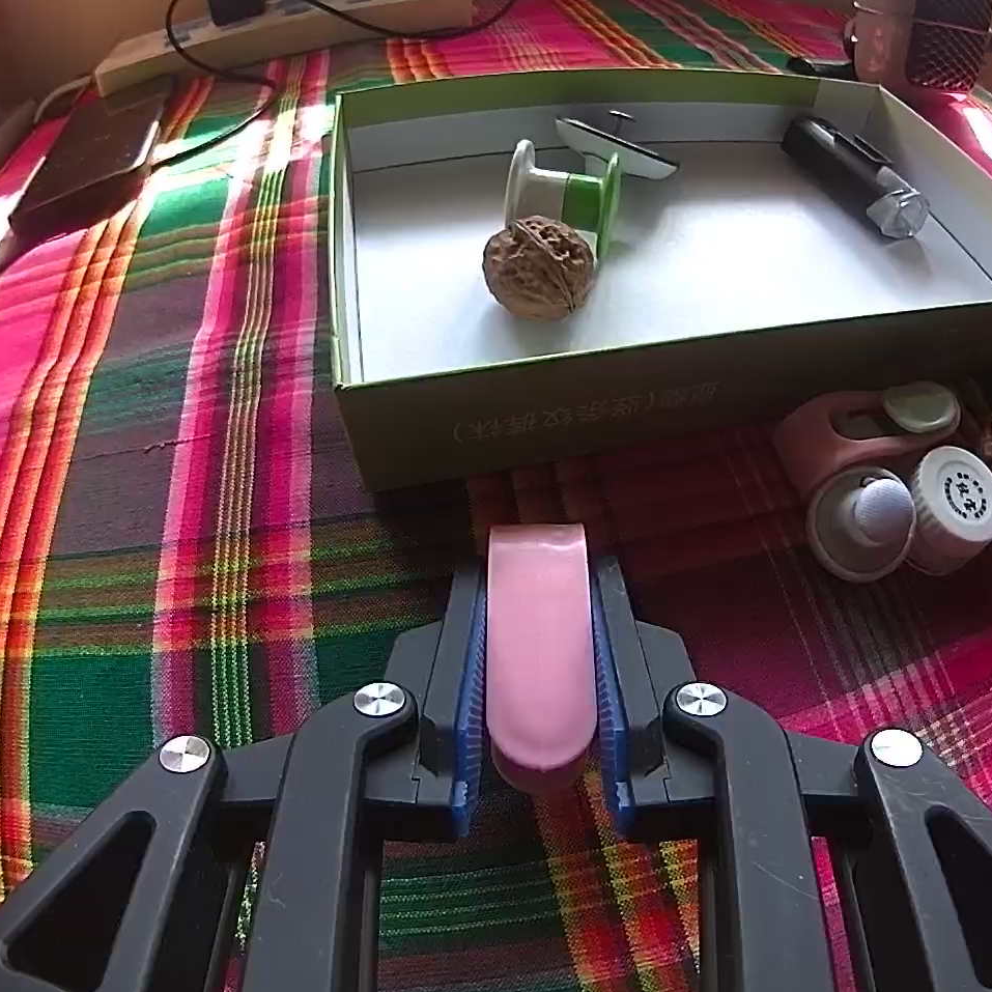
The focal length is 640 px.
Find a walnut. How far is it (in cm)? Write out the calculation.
Position in the image: (537, 263)
Endpoints: (495, 299), (583, 238)
Span in pixels = sqrt((583 - 495)^2 + (299 - 238)^2) = 107 px
True span: about 2.8 cm
Distance = focal length * true span / span in pixels = 640 * 2.8 / 107 = 16.7 cm
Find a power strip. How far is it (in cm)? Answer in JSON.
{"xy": [289, 25], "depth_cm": 32.5}
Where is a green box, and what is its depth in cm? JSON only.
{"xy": [744, 296], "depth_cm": 18.8}
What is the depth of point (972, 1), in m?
0.266
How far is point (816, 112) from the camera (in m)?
0.246
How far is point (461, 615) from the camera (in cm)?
9.7
